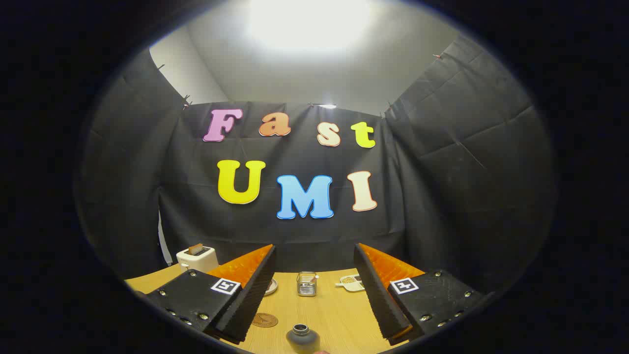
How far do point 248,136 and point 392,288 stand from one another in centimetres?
113.3

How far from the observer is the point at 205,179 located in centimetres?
87.1

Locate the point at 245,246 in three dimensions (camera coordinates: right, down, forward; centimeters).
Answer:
(-42.1, 41.8, 80.8)

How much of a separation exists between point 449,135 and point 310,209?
894 mm

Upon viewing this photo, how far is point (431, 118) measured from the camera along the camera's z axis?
682mm

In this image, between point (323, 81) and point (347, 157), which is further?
point (323, 81)

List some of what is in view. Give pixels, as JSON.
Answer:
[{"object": "round brown coaster", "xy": [265, 320]}, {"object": "light wooden table", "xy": [334, 314]}]

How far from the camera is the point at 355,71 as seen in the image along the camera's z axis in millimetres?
1927

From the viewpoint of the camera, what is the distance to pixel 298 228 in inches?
33.94

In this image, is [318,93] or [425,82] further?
[318,93]

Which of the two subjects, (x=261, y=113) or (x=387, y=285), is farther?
(x=261, y=113)

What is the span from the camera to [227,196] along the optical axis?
868mm

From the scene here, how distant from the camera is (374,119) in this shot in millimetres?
1097

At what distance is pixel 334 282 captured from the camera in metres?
0.583

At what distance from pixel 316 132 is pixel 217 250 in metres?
1.097

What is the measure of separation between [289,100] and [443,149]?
291.9cm

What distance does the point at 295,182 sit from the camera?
927mm

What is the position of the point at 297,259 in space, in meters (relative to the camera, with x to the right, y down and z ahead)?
(-0.117, 0.496, 0.815)
